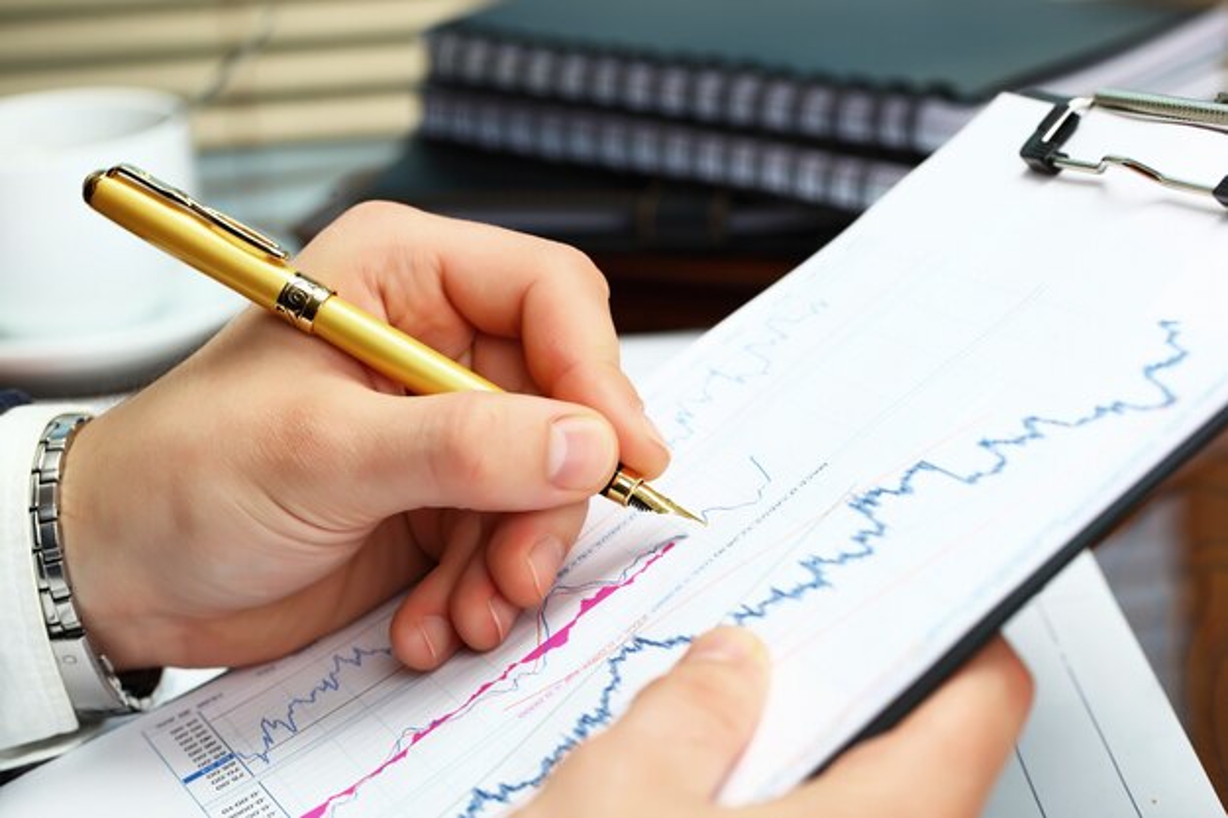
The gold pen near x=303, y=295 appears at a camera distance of 410 millimetres.
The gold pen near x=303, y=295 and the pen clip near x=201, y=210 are 27 millimetres apart.
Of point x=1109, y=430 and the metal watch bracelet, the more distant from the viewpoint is the metal watch bracelet.
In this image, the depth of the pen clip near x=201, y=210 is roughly 414 millimetres.
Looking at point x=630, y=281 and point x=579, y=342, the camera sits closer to point x=579, y=342.
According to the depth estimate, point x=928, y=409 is 389 millimetres from the camera.
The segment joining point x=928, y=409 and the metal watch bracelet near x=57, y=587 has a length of 178 millimetres.
